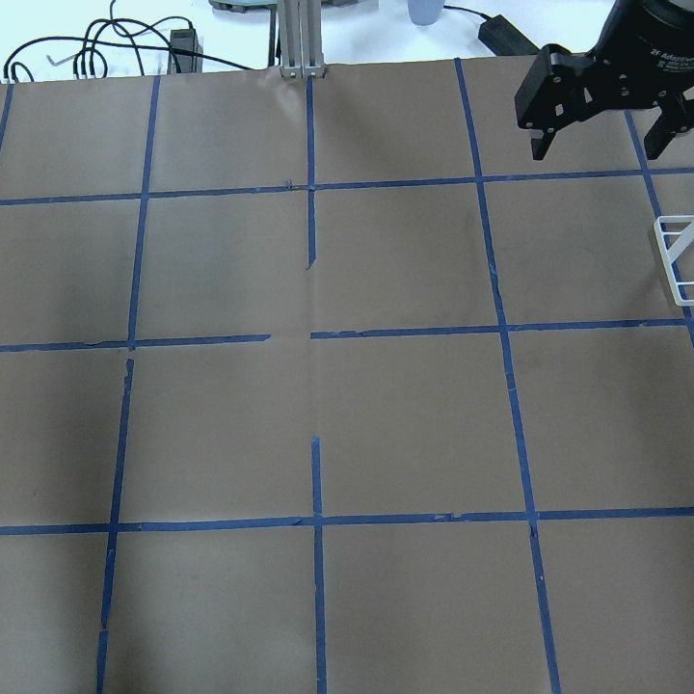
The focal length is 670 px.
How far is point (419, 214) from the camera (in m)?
0.951
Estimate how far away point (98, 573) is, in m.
0.774
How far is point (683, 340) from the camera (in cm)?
85.6
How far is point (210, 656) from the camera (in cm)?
73.4
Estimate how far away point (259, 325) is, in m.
0.896
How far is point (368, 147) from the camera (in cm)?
100.4
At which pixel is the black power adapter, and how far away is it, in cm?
(497, 34), 116.3 cm
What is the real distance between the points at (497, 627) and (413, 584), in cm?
9.9
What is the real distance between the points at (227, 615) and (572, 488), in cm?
42.0
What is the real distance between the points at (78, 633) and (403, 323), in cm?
53.7
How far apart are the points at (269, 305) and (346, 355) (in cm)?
12.7
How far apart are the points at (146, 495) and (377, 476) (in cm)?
27.6
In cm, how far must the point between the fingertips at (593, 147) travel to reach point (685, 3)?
18.3
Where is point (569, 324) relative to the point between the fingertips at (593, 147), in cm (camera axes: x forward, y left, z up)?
31.4, -10.6, -13.5
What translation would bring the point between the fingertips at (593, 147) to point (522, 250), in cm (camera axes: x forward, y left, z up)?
36.3, -6.3, -3.2
